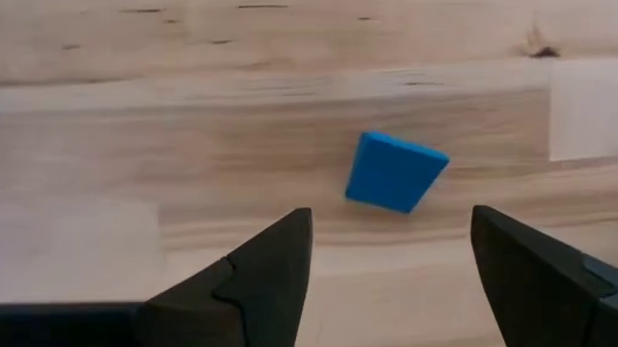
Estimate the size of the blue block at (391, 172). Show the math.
Real span ≈ 3.1 cm
Opposite edges: (354, 163), (431, 183)
Span in the image = sqrt((431 - 354)^2 + (183 - 163)^2) = 80 px
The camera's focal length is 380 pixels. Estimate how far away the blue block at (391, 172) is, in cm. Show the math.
Depth = focal length * real span / span in the image = 380 * 3.1 / 80 = 14.7 cm
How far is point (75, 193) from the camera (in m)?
0.153
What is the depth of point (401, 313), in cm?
17.4
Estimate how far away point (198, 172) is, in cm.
15.6
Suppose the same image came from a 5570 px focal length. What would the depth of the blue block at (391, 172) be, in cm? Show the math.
Depth = focal length * real span / span in the image = 5570 * 3.1 / 80 = 215.8 cm
